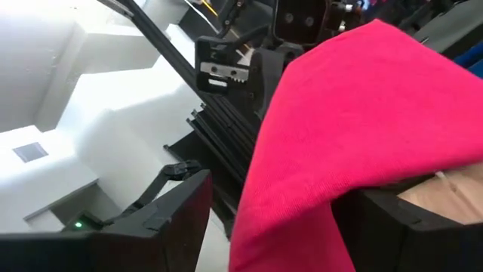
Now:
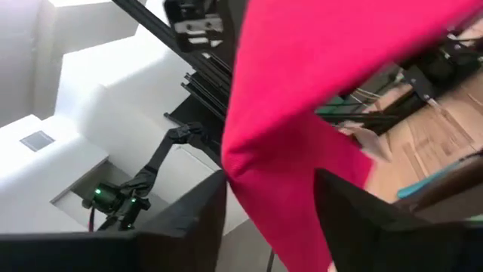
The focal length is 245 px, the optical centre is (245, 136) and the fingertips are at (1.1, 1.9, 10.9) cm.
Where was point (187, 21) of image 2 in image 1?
[214, 63]
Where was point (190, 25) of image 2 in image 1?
[216, 68]
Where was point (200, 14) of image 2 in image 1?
[228, 61]
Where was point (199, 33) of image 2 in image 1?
[221, 77]
